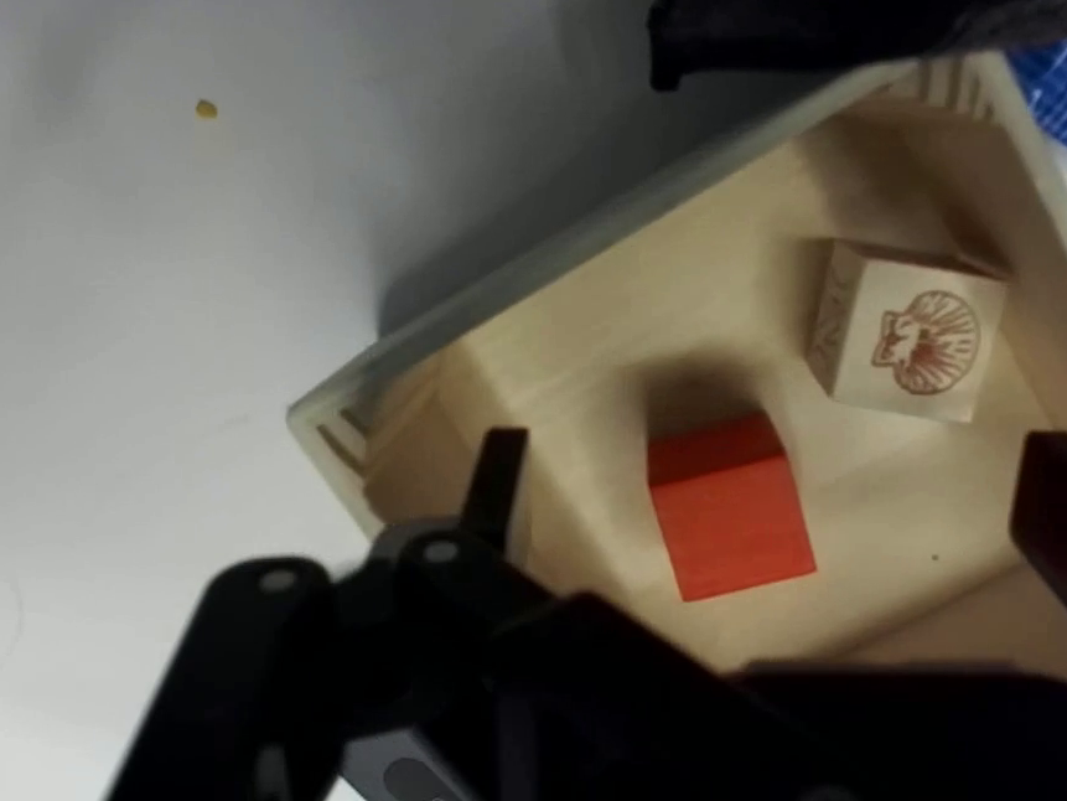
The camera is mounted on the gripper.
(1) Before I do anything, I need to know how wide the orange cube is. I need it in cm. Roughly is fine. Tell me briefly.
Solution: I'd estimate 3 centimetres.
